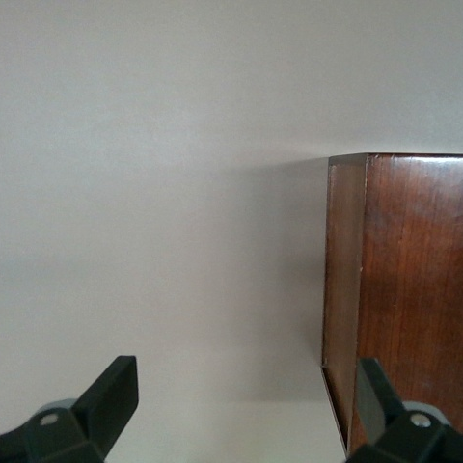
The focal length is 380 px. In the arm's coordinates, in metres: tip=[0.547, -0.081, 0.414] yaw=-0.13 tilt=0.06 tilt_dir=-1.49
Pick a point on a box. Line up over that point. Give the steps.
Box: pixel (460, 300)
Going straight down, the gripper lands at: (260, 235)
Error right in the picture ≈ 0.206 m
Error up in the picture ≈ -0.042 m
Picture right, in the arm's axes = (cos(yaw), sin(yaw)) = (cos(-0.13), sin(-0.13)) = (0.992, -0.130)
Picture up, in the arm's axes = (-sin(yaw), cos(yaw)) = (0.130, 0.992)
Move = error right · picture right + error up · picture up = 0.206 · (0.992, -0.130) + (-0.042) · (0.130, 0.992) = (0.199, -0.068) m
New position = tip + move = (0.547, -0.081) + (0.199, -0.068) = (0.746, -0.149) m
Distance to move = √(0.199² + (-0.068)²) = 0.210 m
Lined up before the move (within 0.02 m)? 0.210 ≥ 0.02, so no
